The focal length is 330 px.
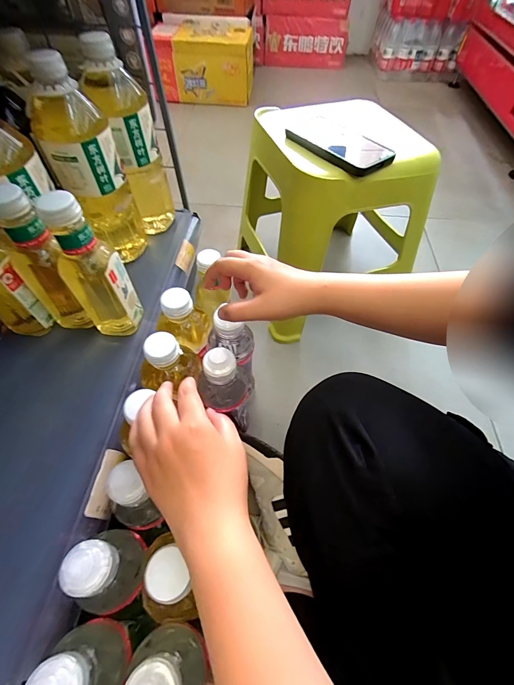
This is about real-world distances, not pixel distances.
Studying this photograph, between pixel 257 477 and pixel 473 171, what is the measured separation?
1199 millimetres

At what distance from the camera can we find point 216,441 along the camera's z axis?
0.279 metres

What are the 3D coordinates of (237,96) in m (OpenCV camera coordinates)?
(-0.072, -0.927, 1.223)

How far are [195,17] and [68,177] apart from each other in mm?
1235

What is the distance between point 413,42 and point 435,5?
0.505ft

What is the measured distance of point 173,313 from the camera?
17.27 inches

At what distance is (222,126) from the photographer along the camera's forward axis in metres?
1.305

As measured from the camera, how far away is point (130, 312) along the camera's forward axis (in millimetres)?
473

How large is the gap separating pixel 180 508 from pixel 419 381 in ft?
1.783

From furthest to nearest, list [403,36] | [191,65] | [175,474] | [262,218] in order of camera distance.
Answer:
[403,36] > [191,65] > [262,218] > [175,474]

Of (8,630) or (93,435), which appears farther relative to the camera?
(93,435)

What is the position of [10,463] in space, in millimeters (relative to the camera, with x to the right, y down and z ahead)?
(-367, 180, 498)

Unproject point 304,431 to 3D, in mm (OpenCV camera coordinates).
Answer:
(53, 97, 353)

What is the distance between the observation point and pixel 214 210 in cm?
90.9

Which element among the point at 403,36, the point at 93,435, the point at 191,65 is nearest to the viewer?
the point at 93,435

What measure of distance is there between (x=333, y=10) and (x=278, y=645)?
6.273ft

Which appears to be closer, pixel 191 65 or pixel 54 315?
pixel 54 315

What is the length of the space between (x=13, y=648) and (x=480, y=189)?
4.658ft

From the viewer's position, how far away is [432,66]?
4.703 ft

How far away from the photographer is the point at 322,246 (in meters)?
0.530

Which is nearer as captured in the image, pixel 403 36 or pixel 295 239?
pixel 295 239

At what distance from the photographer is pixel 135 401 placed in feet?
1.150

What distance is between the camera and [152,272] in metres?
0.620
